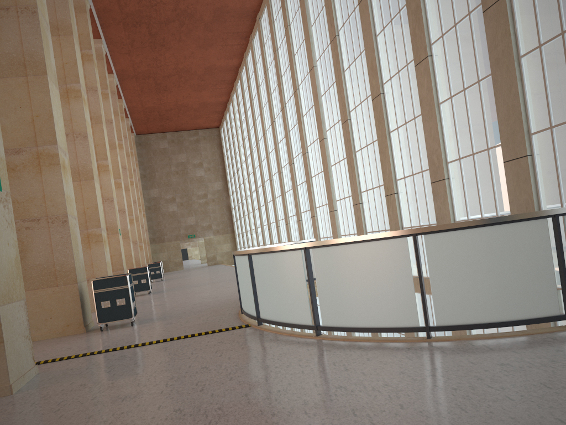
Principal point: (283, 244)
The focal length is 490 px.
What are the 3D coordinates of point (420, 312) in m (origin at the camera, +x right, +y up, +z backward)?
(4.70, -2.32, -16.73)

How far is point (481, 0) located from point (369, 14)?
6.31 metres

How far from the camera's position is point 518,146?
1083 centimetres

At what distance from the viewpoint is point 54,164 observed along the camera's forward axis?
14.4 meters

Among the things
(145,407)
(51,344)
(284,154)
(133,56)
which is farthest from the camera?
(133,56)

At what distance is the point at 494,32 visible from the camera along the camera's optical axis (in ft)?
36.3

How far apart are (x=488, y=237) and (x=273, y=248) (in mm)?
4159

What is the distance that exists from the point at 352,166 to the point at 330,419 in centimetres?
1648

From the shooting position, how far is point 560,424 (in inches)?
163

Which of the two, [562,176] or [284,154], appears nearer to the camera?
[562,176]

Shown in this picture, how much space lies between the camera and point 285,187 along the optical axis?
3312cm

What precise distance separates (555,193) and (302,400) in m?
7.62

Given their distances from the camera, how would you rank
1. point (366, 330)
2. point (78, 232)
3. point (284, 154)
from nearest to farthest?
point (366, 330) < point (78, 232) < point (284, 154)

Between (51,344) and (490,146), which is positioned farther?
(51,344)

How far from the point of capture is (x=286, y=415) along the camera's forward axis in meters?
5.26

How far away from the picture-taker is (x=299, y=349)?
27.3ft

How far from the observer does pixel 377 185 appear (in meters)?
18.7

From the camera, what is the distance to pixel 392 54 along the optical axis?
16129 millimetres

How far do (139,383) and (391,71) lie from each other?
1317cm

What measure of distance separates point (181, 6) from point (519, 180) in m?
26.7

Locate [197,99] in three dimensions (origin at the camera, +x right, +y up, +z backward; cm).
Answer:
(-879, 1478, -5000)

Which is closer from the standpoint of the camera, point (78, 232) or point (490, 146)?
point (490, 146)

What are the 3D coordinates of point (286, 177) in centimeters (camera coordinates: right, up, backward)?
(20, 444, -3257)
